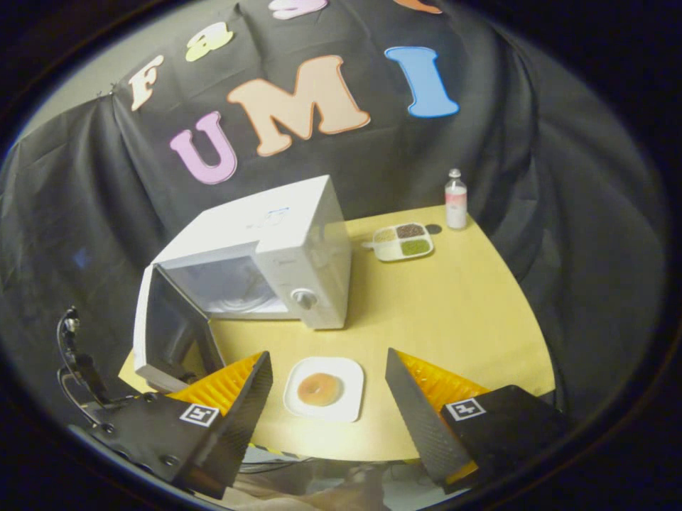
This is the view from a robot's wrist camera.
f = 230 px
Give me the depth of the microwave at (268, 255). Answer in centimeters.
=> 32.6 cm.
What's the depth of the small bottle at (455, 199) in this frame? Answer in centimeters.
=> 57.8 cm.
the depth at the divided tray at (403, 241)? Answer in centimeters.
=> 64.2 cm.
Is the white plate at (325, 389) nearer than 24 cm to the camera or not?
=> No.
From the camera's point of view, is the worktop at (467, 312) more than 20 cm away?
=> Yes.
